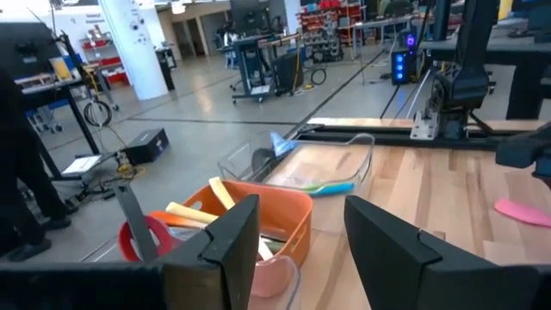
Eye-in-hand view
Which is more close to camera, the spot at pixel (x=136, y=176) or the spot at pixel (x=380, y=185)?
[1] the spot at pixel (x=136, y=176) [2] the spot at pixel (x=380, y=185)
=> 2
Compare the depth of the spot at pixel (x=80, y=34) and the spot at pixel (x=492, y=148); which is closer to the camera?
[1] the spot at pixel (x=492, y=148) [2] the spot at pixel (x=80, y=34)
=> 1
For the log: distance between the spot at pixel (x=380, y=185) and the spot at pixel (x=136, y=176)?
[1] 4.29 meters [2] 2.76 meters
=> 2
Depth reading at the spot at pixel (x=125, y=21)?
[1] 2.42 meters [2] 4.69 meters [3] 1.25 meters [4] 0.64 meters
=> 2
